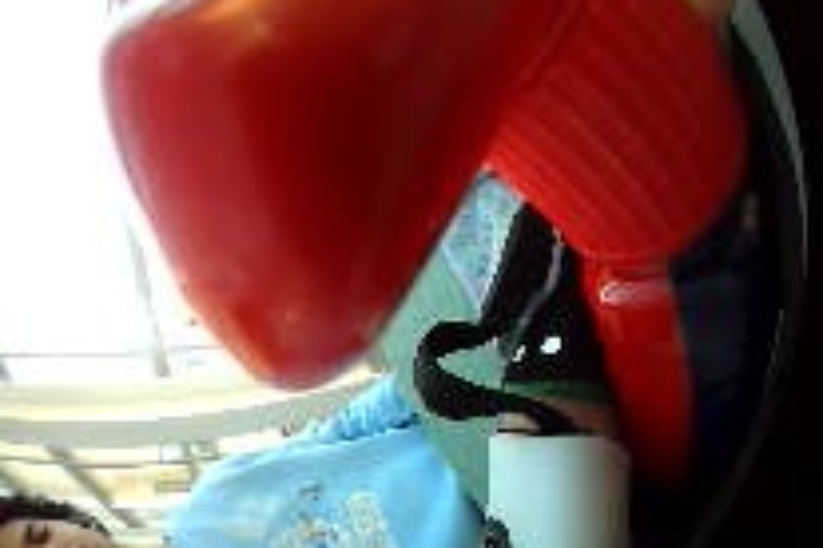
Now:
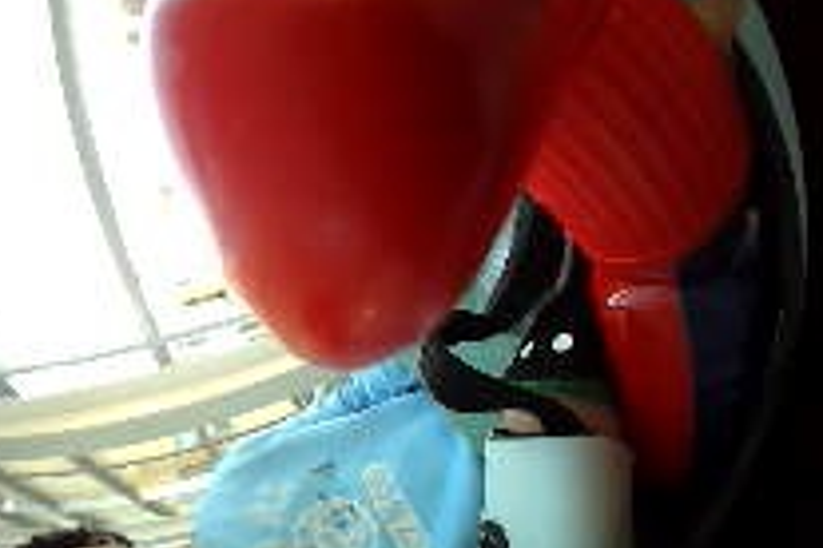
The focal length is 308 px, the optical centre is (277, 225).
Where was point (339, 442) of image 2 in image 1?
[328, 468]
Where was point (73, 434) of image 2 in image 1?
[57, 426]
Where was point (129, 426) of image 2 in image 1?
[114, 429]
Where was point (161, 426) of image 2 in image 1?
[147, 434]
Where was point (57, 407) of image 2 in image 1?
[47, 397]
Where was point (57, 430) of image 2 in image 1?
[42, 419]
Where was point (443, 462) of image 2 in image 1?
[428, 494]
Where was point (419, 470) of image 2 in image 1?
[404, 501]
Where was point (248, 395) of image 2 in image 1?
[242, 417]
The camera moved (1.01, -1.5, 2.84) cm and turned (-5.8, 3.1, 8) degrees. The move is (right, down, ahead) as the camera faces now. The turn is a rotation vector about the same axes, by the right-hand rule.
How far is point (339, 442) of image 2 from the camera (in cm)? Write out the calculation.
Match in image 1: (328, 468)
Lens distortion: too large to triangulate
Depth by eye ~ 42.0 cm
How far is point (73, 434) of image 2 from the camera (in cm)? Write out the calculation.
Match in image 1: (57, 426)
Lens distortion: too large to triangulate
Depth by eye ~ 116.5 cm
